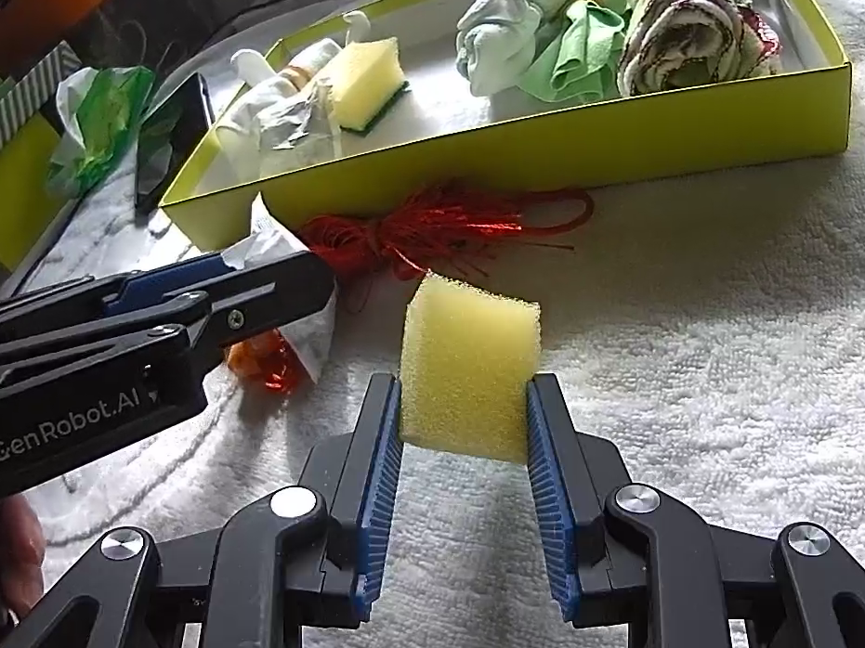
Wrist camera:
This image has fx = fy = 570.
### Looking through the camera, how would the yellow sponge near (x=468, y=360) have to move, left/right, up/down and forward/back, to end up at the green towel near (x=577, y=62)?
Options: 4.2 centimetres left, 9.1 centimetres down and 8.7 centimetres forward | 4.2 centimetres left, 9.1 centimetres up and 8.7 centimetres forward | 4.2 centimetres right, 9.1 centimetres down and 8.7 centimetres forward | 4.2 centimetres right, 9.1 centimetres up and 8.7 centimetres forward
4.2 centimetres right, 9.1 centimetres up and 8.7 centimetres forward

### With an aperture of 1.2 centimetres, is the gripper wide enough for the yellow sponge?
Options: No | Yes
No

